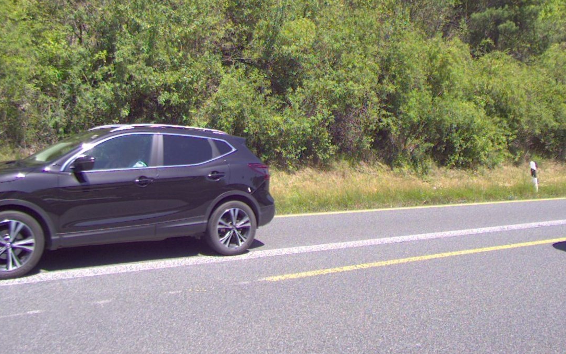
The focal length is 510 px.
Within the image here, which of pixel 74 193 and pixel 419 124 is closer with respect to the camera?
pixel 74 193

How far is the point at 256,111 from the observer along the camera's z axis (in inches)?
542

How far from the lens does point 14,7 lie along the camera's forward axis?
11038 millimetres

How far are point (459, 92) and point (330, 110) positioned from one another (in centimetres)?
688

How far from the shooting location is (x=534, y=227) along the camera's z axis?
9.44 m

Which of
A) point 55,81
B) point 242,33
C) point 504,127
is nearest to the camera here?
point 55,81

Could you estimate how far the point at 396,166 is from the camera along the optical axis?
17.3 meters

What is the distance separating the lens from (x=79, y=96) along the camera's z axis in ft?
38.9

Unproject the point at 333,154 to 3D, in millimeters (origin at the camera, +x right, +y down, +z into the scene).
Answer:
(1581, -704, 16629)

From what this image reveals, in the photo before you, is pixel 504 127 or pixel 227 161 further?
pixel 504 127

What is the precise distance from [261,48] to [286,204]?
9.50m

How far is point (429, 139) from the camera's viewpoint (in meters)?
17.3

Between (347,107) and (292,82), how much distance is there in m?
2.34

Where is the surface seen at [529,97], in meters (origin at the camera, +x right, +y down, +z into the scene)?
(9.89, -3.09, 21.27)

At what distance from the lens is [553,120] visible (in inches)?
913

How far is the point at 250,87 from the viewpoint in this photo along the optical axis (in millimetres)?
14777

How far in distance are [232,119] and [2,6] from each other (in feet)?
20.7

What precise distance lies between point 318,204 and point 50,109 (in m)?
7.91

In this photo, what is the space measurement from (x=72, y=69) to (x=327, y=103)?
7.28 metres

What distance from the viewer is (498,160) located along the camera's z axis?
20.8m

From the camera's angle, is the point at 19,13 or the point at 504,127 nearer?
the point at 19,13

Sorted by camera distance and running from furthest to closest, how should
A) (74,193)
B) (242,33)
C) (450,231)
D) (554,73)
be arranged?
(554,73), (242,33), (450,231), (74,193)

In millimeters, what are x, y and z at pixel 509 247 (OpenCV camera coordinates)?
(3204, 953, 7614)
